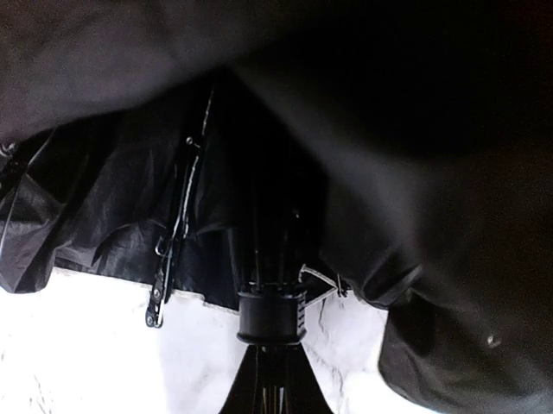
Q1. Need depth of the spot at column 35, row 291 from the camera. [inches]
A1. The camera is 3.2 inches from the spot at column 35, row 291.

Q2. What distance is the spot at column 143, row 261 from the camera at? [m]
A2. Around 0.099 meters.

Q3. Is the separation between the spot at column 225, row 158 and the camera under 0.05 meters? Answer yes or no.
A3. No.

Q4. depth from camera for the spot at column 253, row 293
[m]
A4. It's roughly 0.083 meters from the lens.

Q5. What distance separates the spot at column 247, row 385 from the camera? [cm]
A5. Somewhere near 6.8 centimeters.

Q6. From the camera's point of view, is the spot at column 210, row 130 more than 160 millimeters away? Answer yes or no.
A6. No.

